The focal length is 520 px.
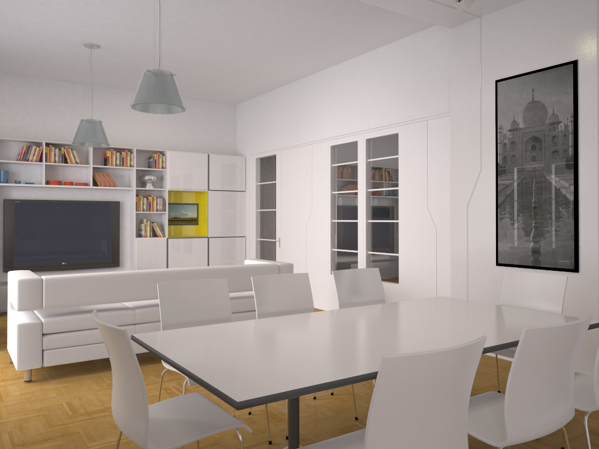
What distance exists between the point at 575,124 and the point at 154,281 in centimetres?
389

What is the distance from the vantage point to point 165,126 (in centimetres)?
910

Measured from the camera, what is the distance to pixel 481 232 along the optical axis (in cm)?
511

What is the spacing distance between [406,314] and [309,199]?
15.3 ft

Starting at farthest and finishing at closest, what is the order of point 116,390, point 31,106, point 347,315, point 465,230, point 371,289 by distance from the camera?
point 31,106 → point 465,230 → point 371,289 → point 347,315 → point 116,390

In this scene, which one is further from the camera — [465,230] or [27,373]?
[465,230]

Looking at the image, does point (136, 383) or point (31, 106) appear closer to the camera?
point (136, 383)

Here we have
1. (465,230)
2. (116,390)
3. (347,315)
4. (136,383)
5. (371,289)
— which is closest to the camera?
(136,383)

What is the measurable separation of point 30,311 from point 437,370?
4.13 metres

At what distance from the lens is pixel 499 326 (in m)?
2.91

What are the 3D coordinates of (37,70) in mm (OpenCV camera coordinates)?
(-3838, -2096, 7588)

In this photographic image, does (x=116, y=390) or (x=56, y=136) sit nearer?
(x=116, y=390)

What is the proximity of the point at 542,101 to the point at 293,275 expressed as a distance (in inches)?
108

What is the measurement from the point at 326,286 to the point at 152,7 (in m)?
4.27

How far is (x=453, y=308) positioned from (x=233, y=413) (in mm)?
1620

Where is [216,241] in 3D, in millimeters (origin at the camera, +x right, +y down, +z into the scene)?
(-1468, 488, 9199)

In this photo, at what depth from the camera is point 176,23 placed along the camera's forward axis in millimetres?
5772

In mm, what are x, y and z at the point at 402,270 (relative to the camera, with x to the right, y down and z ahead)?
(1234, 682, 6234)

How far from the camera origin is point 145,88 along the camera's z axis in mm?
4199

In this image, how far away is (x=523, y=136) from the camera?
4.73m

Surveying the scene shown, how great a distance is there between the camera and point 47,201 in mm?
7880

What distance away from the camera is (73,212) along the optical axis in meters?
8.09

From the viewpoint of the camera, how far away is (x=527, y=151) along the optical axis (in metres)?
4.69
